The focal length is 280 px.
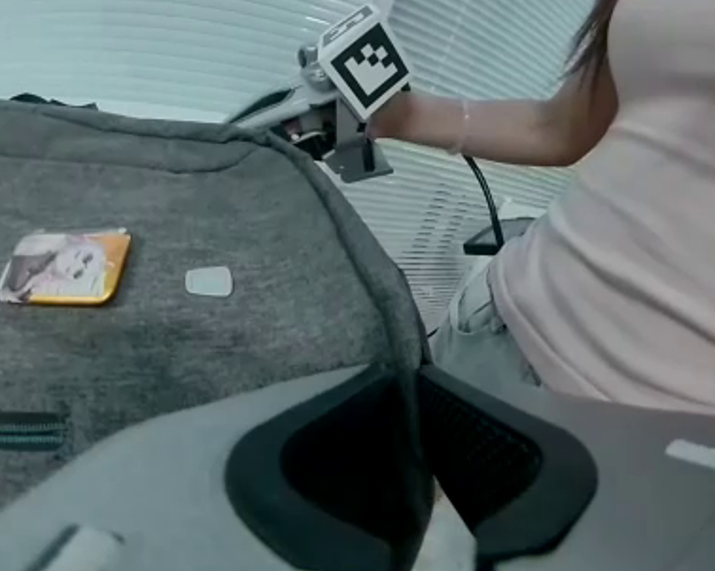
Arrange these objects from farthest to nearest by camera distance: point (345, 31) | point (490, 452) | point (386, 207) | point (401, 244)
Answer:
point (401, 244)
point (386, 207)
point (345, 31)
point (490, 452)

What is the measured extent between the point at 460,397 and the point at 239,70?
0.592 meters

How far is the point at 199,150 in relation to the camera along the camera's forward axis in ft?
0.635

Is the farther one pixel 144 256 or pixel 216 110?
pixel 216 110

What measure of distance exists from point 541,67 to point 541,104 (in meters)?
0.505

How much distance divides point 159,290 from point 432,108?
285 mm

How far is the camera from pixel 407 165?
2.078ft

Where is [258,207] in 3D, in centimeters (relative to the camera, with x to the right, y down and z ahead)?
(-5.9, -4.4, 16.2)

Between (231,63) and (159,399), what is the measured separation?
1.791 feet

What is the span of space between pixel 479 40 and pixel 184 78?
60.9 cm

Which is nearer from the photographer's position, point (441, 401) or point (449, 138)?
point (441, 401)

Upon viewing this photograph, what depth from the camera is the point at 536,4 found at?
0.375m

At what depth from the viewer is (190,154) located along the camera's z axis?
0.188 metres

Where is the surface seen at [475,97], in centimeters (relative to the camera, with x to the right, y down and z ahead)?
(26.9, -43.6, 53.3)

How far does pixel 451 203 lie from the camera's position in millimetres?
742

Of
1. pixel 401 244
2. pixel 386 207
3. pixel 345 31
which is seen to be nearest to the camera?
pixel 345 31

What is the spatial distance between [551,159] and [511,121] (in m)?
0.068

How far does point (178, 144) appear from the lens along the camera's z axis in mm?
192

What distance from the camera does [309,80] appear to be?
8.42 inches

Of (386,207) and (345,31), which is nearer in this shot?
(345,31)

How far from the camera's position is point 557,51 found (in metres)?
0.466

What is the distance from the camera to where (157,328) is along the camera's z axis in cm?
11.2

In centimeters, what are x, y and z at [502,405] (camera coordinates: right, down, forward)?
(4.0, 3.6, 7.5)
